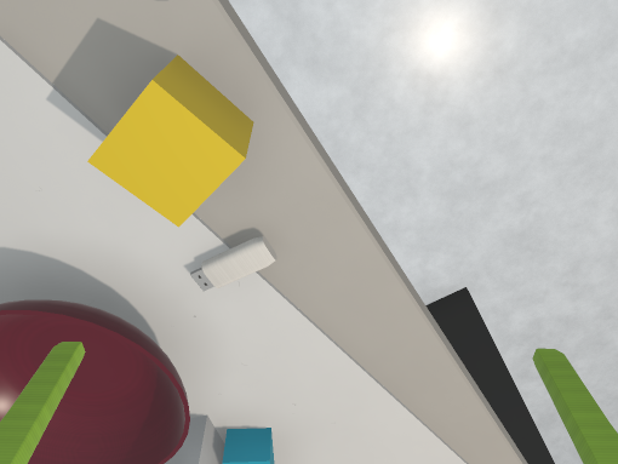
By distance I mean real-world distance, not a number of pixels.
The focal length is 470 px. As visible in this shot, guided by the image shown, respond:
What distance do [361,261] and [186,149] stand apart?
0.132 metres

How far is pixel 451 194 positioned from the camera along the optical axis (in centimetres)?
95.3

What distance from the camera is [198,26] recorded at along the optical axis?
21.0cm

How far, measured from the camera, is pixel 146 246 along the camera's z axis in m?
0.268

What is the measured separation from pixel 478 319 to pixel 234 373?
0.792 m

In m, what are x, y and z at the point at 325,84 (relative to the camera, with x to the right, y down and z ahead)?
(0.029, -0.263, 0.829)

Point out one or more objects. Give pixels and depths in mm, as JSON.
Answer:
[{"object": "block", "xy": [200, 444], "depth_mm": 329}, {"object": "bowl", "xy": [103, 390], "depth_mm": 326}, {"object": "cube", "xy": [176, 142], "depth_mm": 190}, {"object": "plug", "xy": [234, 263], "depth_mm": 265}]

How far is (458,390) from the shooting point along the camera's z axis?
346 millimetres

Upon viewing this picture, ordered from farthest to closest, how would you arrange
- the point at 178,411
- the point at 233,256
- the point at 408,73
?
the point at 408,73, the point at 178,411, the point at 233,256

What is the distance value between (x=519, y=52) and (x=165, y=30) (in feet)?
2.524

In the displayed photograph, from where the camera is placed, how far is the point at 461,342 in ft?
3.203

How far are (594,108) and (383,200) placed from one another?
421 millimetres

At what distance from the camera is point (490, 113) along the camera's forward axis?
86.5 cm

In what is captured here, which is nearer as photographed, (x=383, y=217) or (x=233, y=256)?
(x=233, y=256)

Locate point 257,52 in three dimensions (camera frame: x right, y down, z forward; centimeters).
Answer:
(-2.5, -8.8, 22.9)

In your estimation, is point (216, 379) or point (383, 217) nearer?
point (216, 379)

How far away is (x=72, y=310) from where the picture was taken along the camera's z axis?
245 millimetres

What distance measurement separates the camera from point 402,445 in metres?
0.375
